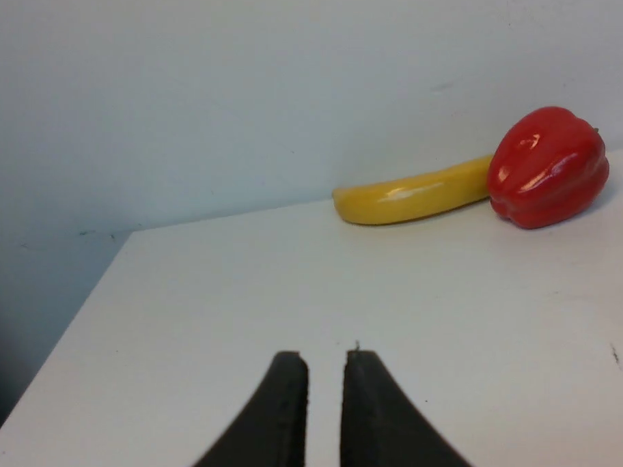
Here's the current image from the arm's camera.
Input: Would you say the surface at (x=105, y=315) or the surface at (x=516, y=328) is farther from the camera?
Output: the surface at (x=105, y=315)
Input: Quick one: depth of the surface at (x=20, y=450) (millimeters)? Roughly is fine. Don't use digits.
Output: three hundred eighty-nine millimetres
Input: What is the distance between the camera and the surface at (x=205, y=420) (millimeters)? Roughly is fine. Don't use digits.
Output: three hundred seventy-three millimetres
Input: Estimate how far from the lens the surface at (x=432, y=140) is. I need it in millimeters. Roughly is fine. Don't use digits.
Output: five hundred fifty-seven millimetres
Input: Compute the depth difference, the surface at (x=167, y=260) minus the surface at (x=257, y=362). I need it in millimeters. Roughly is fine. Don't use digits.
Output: one hundred forty-nine millimetres
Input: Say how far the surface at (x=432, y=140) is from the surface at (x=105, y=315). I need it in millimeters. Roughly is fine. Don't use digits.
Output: three hundred nineteen millimetres
